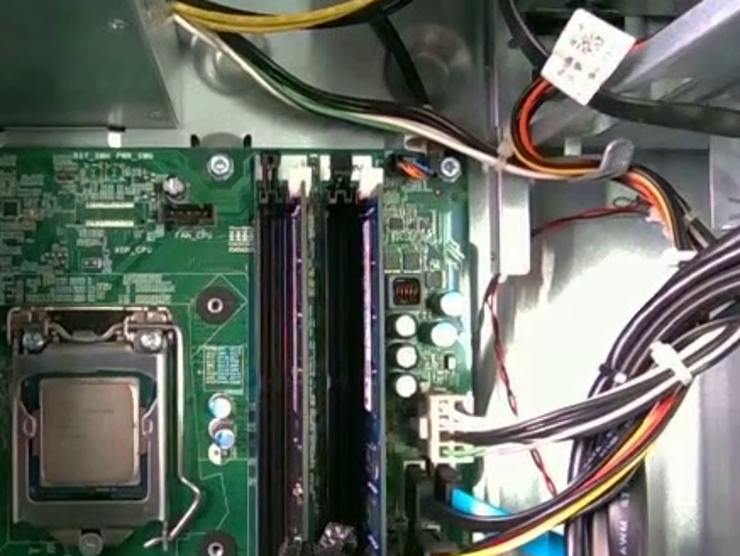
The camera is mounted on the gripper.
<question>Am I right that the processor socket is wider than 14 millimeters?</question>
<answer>Yes</answer>
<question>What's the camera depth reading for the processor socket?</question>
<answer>200 millimeters</answer>
